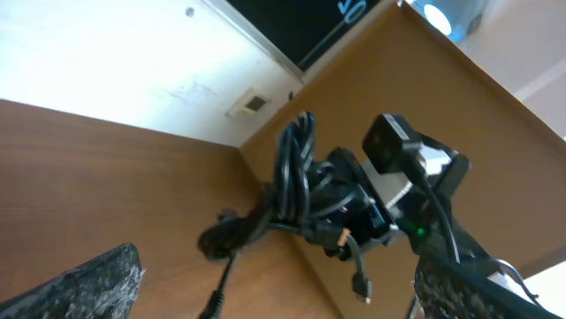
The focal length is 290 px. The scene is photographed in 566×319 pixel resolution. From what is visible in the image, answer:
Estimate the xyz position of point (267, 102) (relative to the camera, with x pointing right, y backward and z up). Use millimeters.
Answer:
(-58, -1029, 206)

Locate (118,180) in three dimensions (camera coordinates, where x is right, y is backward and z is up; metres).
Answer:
(-0.349, -0.605, -0.043)

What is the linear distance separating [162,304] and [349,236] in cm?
40.0

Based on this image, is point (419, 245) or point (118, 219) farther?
point (118, 219)

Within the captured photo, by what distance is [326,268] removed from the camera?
0.995m

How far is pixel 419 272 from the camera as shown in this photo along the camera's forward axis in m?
0.095

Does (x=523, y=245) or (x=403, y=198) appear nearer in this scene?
(x=403, y=198)

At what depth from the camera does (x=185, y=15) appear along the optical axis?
588mm

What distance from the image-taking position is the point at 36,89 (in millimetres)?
539

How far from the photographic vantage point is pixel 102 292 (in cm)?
7.4

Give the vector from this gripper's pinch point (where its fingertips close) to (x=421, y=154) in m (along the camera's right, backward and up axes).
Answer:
(0.120, -0.151, 0.038)

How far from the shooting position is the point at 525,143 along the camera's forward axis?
2.594 feet

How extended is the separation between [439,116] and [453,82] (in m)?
0.110

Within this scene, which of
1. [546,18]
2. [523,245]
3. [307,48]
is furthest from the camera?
[546,18]

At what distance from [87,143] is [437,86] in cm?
96.8

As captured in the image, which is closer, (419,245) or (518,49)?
(419,245)

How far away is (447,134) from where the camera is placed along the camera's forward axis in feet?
2.868

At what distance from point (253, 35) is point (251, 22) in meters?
0.036

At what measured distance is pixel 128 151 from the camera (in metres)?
0.684

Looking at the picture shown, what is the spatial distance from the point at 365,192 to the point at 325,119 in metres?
0.807

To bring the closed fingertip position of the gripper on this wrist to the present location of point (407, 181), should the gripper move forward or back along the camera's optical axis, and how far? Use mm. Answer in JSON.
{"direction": "forward", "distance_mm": 172}

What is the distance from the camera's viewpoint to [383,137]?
257mm

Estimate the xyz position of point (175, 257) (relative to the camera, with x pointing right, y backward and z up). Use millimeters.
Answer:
(-222, -588, -200)

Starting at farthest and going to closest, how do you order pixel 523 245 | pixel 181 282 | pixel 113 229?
1. pixel 523 245
2. pixel 181 282
3. pixel 113 229

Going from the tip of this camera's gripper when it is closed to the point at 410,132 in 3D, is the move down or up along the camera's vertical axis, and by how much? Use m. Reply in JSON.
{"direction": "up", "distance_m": 0.058}

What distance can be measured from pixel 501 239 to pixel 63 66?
112.3 centimetres

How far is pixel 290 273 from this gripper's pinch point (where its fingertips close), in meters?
0.845
